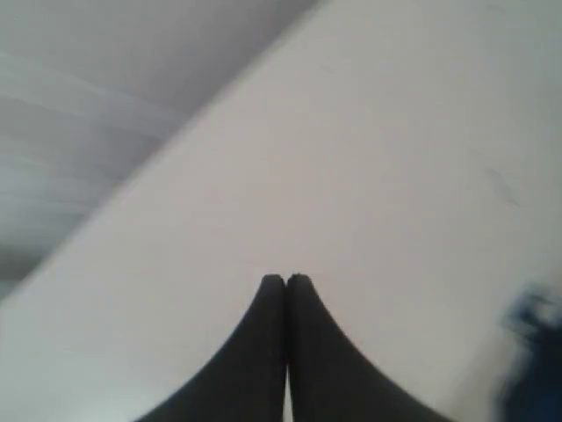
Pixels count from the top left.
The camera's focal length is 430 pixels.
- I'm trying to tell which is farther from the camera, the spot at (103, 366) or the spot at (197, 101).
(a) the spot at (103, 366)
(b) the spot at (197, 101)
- (b) the spot at (197, 101)
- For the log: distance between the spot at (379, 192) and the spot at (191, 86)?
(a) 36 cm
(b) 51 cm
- (a) 36 cm
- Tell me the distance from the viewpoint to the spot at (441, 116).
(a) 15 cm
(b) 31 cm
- (b) 31 cm
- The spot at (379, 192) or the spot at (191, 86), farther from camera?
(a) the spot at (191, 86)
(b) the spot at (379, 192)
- (a) the spot at (191, 86)
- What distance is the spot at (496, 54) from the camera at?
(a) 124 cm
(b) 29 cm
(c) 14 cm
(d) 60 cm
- (b) 29 cm
